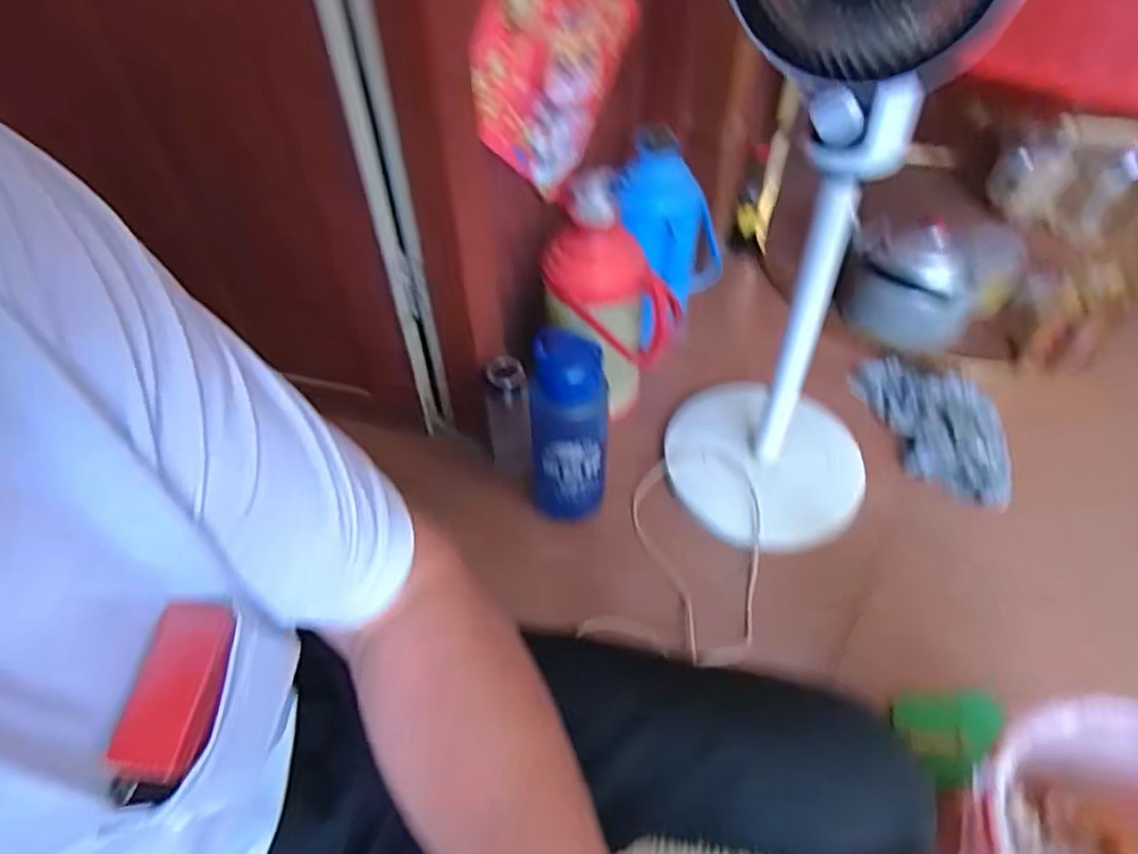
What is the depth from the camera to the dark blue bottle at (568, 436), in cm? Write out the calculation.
Edge pixels: (564, 329), (572, 521)
Physical size across the line of sight ≈ 26.5 cm
Size in the image = √((572 − 564)² + (521 − 329)²) = 192 px
Focal length ≈ 680 px
Depth = focal length × physical size / size in the image = 680 × 26.5 / 192 = 93.9 cm
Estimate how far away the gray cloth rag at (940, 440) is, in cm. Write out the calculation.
Edge pixels: (849, 383), (1011, 460)
Physical size across the line of sight ≈ 29.8 cm
Size in the image = √((1011 − 849)² + (460 − 383)²) = 179 px
Depth = focal length × physical size / size in the image = 680 × 29.8 / 179 = 113.2 cm
